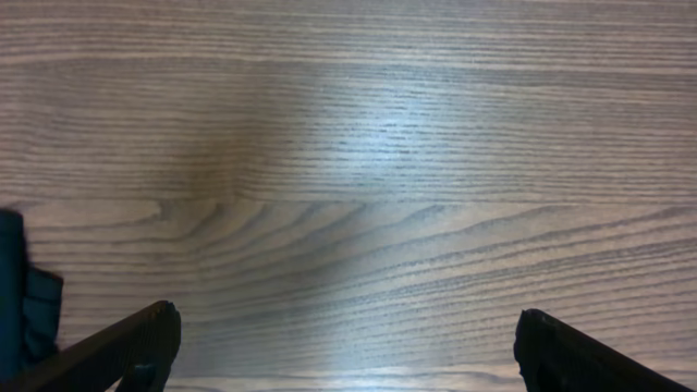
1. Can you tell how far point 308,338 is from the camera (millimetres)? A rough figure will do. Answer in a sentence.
I'd estimate 247 mm.
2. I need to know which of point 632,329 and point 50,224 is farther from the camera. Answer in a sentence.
My answer is point 632,329.
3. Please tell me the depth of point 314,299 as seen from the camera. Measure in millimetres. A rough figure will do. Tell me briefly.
Roughly 244 mm.
